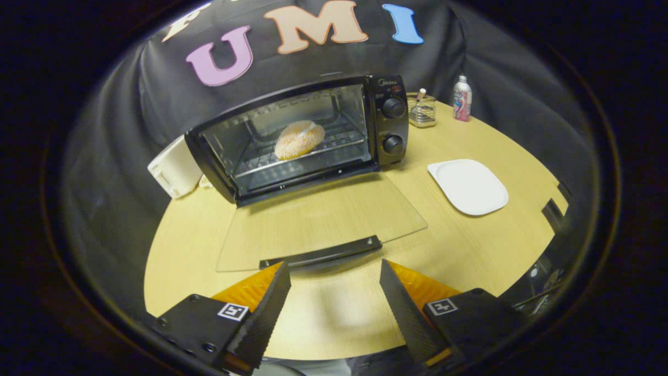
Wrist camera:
[request] What is the true 3D distance from the spot at pixel (x=465, y=164) to the round golden bun @ (x=299, y=139) (centimetres)? Answer in a sentence.
[reply] As the crow flies, the spot at pixel (x=465, y=164) to the round golden bun @ (x=299, y=139) is 33.9 centimetres.
[request] I'd like the distance from the camera to the round golden bun @ (x=299, y=139). I need it in centimetres. Answer in a sentence.
[reply] In camera coordinates, the round golden bun @ (x=299, y=139) has a depth of 26.6 centimetres.
[request] Need to know the nearer one: the white square plate @ (x=468, y=186) or the pale wood-grain table @ (x=475, y=255). Answer in a sentence.
[reply] Comparing the white square plate @ (x=468, y=186) with the pale wood-grain table @ (x=475, y=255), the nearer to the camera is the pale wood-grain table.
